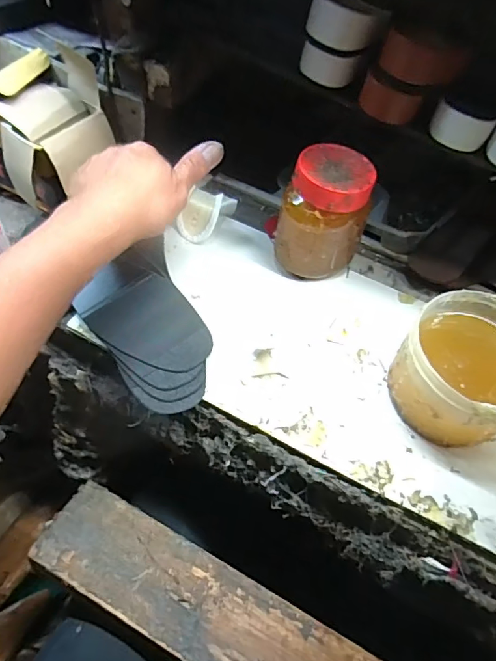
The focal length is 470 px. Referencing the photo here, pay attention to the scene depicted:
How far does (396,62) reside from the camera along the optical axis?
0.407m

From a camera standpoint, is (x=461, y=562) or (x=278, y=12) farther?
(x=278, y=12)

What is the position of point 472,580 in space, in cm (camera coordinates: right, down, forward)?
(16.6, 18.5, 34.7)

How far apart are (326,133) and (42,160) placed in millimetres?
367

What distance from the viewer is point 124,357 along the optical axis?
403 millimetres

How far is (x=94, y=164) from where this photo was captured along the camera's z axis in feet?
1.285

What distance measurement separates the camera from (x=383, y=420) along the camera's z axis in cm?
39.1

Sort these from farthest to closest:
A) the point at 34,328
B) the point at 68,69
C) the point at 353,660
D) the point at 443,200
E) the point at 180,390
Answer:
the point at 443,200 > the point at 68,69 > the point at 353,660 > the point at 180,390 > the point at 34,328

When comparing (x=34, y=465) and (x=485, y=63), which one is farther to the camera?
(x=34, y=465)

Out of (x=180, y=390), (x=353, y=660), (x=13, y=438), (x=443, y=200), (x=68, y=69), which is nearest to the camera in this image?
(x=180, y=390)

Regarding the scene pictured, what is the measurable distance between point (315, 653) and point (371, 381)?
0.831 ft

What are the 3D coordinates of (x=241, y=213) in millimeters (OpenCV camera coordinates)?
(-8, -135, 541)

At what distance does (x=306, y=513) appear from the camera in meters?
0.396

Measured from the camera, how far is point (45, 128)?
453 millimetres

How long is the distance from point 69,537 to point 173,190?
0.337 meters

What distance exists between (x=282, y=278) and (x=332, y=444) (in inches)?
7.02

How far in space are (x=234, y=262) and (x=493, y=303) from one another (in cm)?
24.0

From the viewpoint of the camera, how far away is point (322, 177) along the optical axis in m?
0.391

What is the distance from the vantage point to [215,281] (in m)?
0.466

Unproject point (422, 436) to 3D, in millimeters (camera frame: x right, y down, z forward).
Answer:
(142, 87, 383)

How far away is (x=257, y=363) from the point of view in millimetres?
408

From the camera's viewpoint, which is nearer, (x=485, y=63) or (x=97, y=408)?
(x=97, y=408)

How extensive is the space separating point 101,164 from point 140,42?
0.141m
